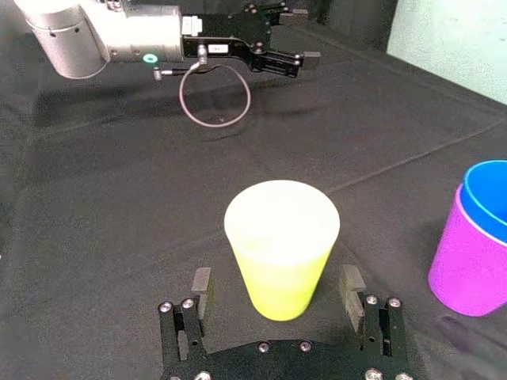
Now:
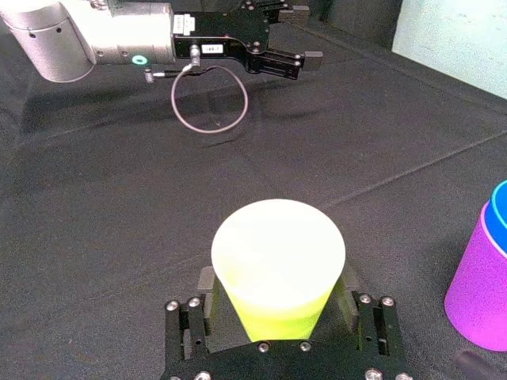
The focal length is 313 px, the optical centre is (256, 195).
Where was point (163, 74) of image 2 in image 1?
[171, 71]
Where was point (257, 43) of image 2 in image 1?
[259, 44]
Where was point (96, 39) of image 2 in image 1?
[110, 38]
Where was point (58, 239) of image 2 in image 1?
[76, 223]
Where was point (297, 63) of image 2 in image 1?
[297, 63]
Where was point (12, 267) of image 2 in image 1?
[35, 247]
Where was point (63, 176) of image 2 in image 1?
[77, 167]
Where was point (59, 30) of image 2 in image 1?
[77, 30]
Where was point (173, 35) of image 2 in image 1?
[182, 35]
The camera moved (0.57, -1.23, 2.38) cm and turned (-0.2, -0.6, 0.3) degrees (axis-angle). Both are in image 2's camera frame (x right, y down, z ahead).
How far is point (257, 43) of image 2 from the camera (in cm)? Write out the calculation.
In image 1: (259, 44)
Lens distortion: small
With the camera's turn undone = (259, 44) rotated by (0.2, 0.6, -0.3) degrees = (261, 43)
Disparity in x = 261 − 257 = 4 px, too small to triangulate
Depth by eye ≈ 30.5 cm
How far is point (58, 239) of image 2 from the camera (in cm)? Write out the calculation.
In image 1: (76, 223)
Lens distortion: small
With the camera's turn undone = (76, 223) rotated by (0.2, 0.6, -0.3) degrees = (81, 223)
Disparity in x = 81 − 58 = 23 px
Pixels from centre = 81 − 256 = -175 px
Depth = (focal length × move right − pixels from centre × move ahead) ÷ disparity = (313 × 0.57 − (-175) × 2.38) ÷ 23 = (178.41 − (-416.5)) ÷ 23 = 594.91 ÷ 23 = 25.9 cm
